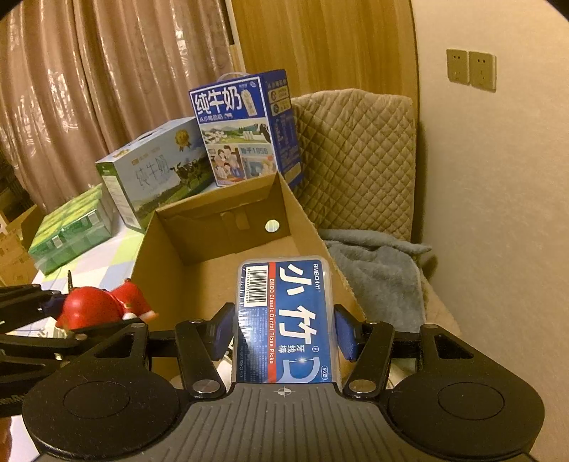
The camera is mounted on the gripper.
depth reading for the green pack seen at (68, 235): 53 centimetres
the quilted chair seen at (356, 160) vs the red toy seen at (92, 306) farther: the quilted chair
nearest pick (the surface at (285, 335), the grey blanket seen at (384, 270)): the surface at (285, 335)
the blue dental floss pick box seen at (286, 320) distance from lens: 12 centimetres
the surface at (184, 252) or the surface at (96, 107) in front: the surface at (184, 252)
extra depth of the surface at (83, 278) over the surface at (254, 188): 10 centimetres
